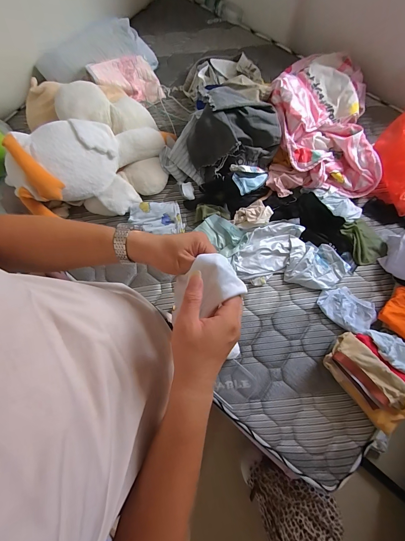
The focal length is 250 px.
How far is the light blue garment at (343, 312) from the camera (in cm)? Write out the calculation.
Edge pixels: (321, 292), (373, 323)
Actual span ≈ 21.1 cm
Span in the image = √((373 − 321)² + (323 − 292)²) = 61 px
Distance = focal length × actual span ÷ span in the image = 250 × 21.1 ÷ 61 = 86.5 cm
